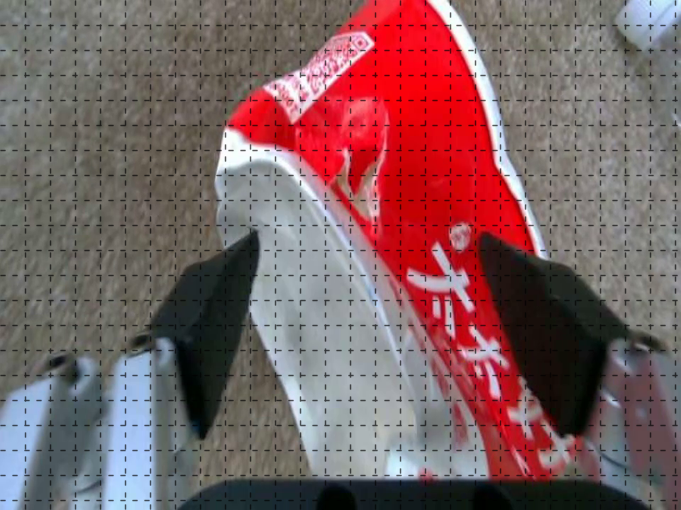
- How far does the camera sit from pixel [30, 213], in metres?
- 0.124 metres.
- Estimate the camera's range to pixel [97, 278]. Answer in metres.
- 0.125 metres.
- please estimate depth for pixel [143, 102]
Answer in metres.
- 0.131 metres.
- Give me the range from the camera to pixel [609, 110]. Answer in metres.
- 0.160 metres.
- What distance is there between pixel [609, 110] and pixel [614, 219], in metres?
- 0.040 metres.
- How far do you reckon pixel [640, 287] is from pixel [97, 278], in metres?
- 0.234 metres.
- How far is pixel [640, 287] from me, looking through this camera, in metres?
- 0.157 metres.
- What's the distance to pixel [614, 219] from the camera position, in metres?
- 0.157 metres.
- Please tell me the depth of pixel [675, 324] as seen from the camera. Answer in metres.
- 0.159 metres.
